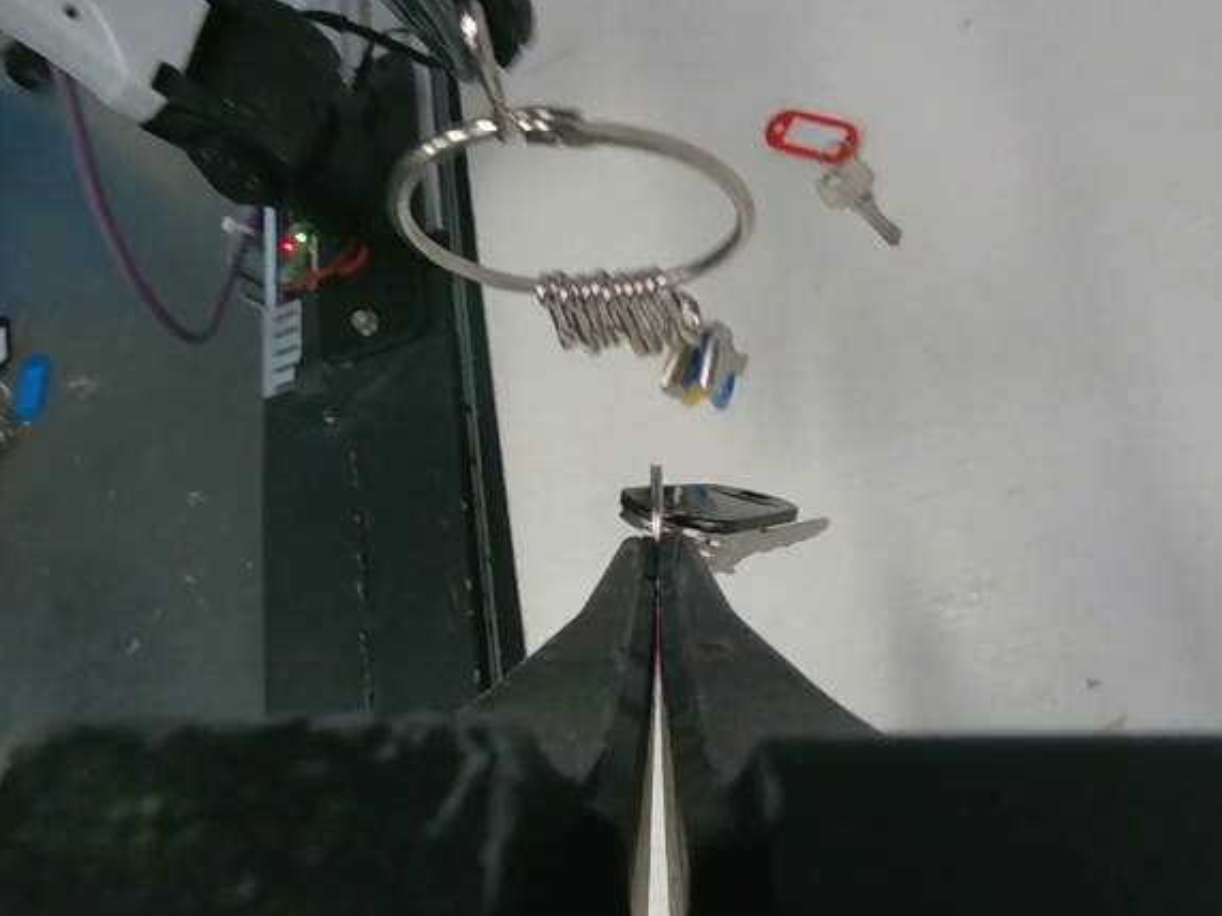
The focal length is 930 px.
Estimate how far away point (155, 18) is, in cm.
41.1
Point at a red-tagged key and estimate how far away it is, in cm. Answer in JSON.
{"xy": [814, 138], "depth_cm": 44.9}
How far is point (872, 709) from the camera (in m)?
0.368
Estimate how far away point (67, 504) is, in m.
0.573
